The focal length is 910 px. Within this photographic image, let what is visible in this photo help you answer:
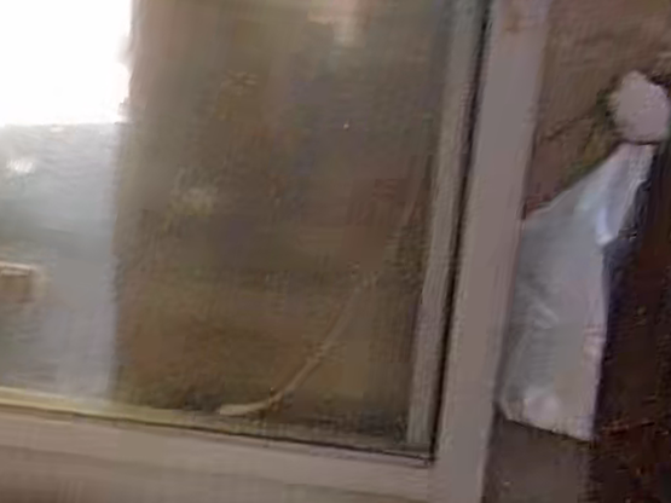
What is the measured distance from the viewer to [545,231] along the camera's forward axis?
3.084ft

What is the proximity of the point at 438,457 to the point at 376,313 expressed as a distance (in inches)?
6.49

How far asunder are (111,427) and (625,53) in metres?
0.69

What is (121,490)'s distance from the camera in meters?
1.06

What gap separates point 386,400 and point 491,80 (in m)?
0.36

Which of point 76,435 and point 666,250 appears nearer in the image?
point 666,250

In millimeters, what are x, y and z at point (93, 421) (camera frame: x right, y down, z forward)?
(-274, 193, 1038)

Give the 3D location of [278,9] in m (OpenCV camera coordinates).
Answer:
(-0.138, -0.591, 2.218)

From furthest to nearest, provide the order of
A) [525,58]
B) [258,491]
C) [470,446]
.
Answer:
[258,491], [470,446], [525,58]

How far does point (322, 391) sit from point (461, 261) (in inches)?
9.08

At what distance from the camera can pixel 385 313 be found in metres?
0.97

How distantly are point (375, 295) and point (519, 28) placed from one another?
31.9 cm

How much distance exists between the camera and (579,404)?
94.2 centimetres

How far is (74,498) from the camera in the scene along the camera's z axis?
1053 mm

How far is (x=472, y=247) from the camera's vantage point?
35.02 inches

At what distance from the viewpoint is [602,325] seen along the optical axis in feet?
2.93

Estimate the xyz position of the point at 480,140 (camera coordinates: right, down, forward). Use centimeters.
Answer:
(14.0, -10.7, 87.1)

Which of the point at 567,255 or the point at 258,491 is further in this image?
the point at 258,491

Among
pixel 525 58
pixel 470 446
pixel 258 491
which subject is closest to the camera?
pixel 525 58

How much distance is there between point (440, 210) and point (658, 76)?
0.802 ft

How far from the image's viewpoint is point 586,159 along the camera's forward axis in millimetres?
904

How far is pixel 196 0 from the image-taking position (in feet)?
7.07
